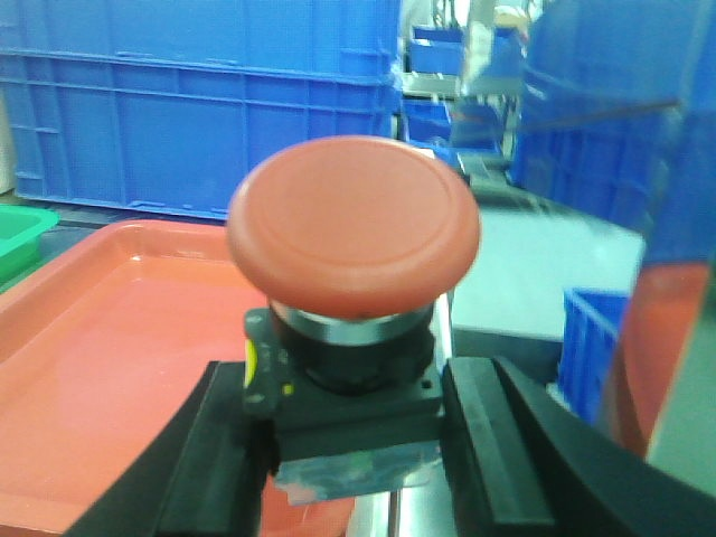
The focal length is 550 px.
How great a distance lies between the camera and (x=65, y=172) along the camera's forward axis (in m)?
0.607

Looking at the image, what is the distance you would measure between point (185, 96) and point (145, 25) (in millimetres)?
73

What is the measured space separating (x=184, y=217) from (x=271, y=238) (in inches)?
21.95

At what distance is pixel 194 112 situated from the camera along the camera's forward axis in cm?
56.4

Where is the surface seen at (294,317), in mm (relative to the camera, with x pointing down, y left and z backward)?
(11, 10, -89)

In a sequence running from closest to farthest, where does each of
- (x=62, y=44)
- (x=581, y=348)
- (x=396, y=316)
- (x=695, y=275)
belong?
(x=396, y=316)
(x=695, y=275)
(x=62, y=44)
(x=581, y=348)

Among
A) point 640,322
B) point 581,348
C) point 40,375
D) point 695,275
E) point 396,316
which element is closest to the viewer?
point 396,316

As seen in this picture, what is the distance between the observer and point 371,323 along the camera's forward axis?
8.6 centimetres

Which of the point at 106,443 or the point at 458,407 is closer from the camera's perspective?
the point at 458,407

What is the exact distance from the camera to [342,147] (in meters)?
0.102

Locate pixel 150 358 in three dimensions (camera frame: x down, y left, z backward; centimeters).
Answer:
(7.2, 13.8, -37.3)

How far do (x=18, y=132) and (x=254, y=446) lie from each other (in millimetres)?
629

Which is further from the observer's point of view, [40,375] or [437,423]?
[40,375]

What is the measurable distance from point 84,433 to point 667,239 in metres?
0.301

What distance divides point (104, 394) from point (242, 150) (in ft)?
1.007

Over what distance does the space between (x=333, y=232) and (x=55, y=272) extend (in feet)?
1.311

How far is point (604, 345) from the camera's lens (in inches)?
30.01

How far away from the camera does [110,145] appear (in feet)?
1.931

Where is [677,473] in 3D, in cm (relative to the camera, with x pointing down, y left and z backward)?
(7.1, -10.3, -17.8)

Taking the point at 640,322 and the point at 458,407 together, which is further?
the point at 640,322

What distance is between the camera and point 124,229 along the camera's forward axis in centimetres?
50.0

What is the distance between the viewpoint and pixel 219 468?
8.2 centimetres

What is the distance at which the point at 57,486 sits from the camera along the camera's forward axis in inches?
10.79
